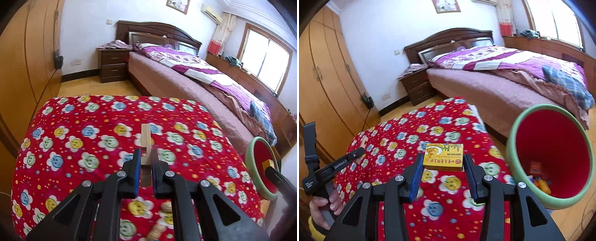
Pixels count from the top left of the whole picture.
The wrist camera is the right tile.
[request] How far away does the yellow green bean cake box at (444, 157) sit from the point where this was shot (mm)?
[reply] 109 millimetres.
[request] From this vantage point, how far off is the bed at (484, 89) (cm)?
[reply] 69.8 centimetres.
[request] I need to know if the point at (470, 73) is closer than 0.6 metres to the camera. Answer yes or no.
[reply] No.
